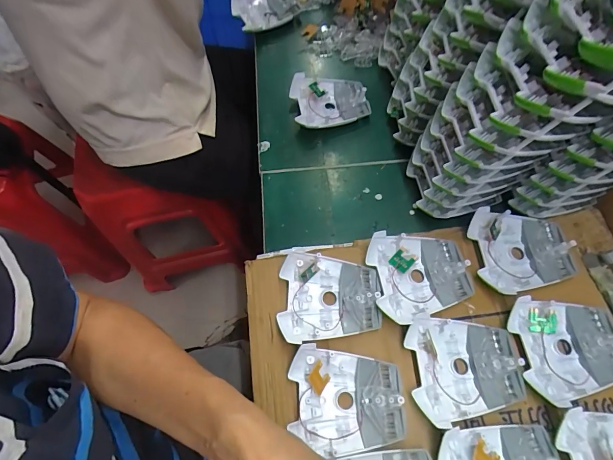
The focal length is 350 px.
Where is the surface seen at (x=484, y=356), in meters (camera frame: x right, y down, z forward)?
(0.182, 0.130, 0.356)

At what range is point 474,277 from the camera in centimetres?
39.7

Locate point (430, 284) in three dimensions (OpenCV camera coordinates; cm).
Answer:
(14.0, 6.1, 39.3)

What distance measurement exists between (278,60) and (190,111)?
6.77 inches

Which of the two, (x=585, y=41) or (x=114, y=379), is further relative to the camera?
(x=114, y=379)

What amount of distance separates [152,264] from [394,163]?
76.3 cm

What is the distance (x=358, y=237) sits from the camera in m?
0.432

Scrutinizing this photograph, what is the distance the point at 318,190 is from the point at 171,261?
67.6 cm

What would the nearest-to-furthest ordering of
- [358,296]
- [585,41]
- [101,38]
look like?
[585,41], [358,296], [101,38]

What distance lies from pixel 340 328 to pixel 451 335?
116 mm

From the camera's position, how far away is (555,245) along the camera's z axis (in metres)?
0.403

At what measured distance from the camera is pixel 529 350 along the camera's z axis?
1.153 ft

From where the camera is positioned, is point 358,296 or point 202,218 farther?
point 202,218

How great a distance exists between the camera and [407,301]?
1.229 ft

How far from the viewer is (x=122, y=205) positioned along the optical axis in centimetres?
75.8

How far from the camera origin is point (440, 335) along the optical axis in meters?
0.366

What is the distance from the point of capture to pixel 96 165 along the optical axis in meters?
0.675

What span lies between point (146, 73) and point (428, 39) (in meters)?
0.388

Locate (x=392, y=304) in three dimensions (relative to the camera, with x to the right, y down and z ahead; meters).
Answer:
(0.092, 0.080, 0.373)

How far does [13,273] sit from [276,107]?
357mm

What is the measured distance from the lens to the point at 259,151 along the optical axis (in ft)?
1.621

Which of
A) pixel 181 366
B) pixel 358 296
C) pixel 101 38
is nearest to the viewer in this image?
pixel 181 366
